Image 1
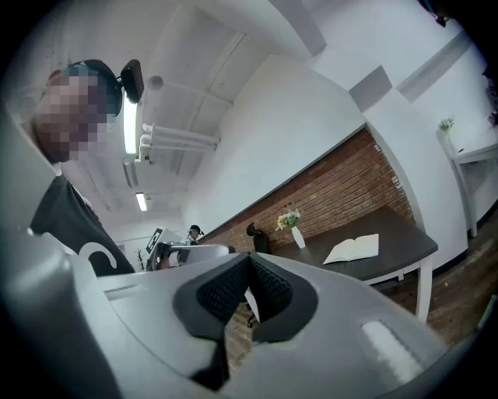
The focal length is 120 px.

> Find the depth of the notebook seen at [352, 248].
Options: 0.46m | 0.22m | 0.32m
0.46m
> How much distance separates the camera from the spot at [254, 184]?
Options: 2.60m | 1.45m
1.45m
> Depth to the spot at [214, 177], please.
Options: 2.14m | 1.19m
2.14m
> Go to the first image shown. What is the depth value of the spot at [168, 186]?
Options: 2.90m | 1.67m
2.90m
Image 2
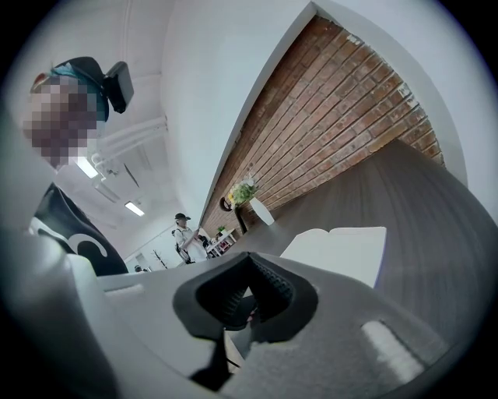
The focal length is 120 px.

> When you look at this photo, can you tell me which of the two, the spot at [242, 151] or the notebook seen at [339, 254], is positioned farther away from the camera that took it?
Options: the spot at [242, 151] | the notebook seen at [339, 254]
the spot at [242, 151]
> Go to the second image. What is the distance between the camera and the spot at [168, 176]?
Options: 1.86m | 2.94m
2.94m
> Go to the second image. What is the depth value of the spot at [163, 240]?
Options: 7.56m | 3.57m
3.57m
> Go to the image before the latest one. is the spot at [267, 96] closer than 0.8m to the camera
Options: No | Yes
No
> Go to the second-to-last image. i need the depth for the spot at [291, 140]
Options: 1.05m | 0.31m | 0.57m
1.05m
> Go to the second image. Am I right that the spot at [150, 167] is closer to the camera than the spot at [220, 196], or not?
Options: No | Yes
No
